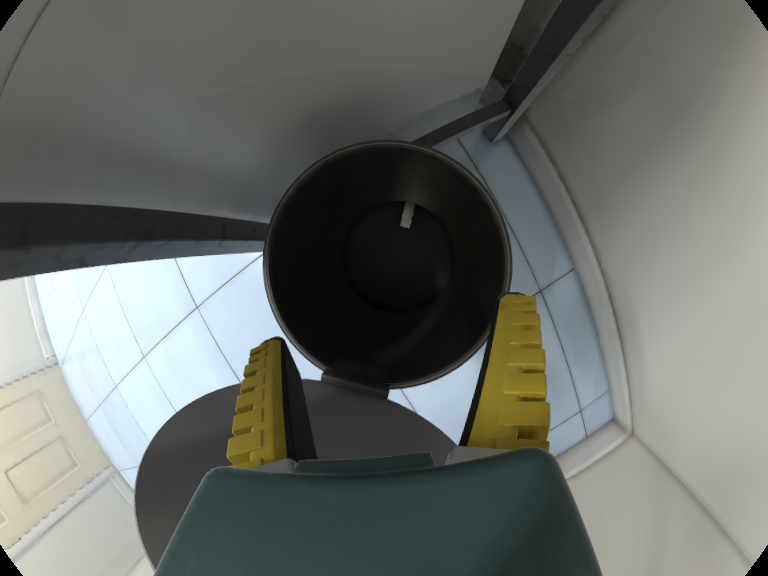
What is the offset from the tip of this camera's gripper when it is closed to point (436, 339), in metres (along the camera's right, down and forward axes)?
(0.065, 0.041, 0.219)

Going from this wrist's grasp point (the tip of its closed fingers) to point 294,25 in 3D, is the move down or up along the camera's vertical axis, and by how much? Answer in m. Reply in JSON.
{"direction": "up", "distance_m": 0.217}

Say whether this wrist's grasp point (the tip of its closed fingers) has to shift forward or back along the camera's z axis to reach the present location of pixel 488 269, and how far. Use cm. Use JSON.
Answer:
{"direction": "forward", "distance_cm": 16.8}

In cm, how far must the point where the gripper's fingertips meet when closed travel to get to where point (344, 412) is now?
12.8

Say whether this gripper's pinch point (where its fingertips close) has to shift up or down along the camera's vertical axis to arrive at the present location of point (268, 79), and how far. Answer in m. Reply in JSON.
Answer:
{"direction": "up", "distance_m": 0.202}

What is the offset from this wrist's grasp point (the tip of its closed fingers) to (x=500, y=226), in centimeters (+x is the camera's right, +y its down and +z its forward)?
(10.5, -8.4, 10.1)

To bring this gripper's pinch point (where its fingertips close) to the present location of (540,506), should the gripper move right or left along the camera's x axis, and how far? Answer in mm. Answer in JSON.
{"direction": "right", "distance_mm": 20}

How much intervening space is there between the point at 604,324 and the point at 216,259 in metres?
0.987

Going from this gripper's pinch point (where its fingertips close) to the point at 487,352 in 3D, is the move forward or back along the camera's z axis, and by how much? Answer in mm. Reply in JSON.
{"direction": "back", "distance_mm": 48}

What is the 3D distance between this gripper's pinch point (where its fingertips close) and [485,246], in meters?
0.221

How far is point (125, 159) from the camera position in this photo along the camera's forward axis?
139 mm

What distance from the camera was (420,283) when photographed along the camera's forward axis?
1.880ft

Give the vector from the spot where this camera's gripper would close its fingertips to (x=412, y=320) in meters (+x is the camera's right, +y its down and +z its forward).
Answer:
(0.049, 0.033, 0.369)

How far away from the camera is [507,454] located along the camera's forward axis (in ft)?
0.133

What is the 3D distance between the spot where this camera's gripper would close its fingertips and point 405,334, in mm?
299

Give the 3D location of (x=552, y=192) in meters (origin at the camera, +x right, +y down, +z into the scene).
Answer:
(0.355, -0.201, 0.489)

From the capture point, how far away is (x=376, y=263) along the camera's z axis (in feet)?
1.889

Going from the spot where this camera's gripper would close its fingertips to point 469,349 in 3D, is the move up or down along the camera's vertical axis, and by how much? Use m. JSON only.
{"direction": "down", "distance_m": 0.033}

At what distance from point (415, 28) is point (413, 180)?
0.204m

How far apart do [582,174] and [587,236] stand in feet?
0.451
